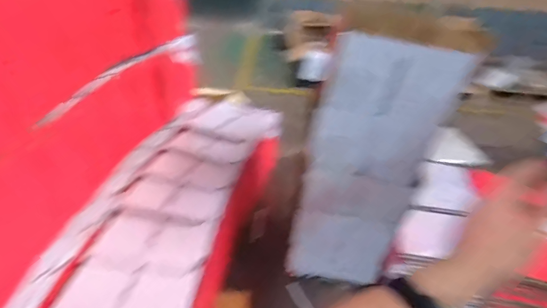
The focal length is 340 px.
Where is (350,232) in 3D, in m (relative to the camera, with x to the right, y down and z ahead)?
(0.139, 0.140, 0.620)

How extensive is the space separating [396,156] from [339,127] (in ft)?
0.323

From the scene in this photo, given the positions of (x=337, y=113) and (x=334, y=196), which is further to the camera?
(x=334, y=196)

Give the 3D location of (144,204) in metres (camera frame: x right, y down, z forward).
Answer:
(-0.226, 0.089, 0.606)

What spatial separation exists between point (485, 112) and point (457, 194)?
12.67 inches

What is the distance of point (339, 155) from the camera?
1.746 ft

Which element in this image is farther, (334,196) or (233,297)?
(233,297)

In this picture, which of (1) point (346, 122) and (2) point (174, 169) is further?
(2) point (174, 169)

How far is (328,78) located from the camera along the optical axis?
466 mm

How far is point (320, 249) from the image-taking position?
0.660 m

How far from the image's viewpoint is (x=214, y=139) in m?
0.764

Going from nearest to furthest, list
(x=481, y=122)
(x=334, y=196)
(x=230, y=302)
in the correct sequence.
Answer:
(x=481, y=122) < (x=334, y=196) < (x=230, y=302)

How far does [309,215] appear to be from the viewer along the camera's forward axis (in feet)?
2.045

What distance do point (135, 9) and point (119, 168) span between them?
1.048ft

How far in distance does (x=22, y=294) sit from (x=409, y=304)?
48.9 cm

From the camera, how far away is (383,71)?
0.449 metres

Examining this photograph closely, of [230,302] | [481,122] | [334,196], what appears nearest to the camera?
[481,122]

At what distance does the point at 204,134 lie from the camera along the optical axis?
79.0 cm

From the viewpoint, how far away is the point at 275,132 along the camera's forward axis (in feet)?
3.071

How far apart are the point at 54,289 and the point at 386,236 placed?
20.50 inches

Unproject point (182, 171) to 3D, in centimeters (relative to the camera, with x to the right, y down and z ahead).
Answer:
(-17.3, 3.4, 65.8)

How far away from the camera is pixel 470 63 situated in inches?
16.58

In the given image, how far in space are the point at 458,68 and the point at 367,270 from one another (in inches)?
16.19
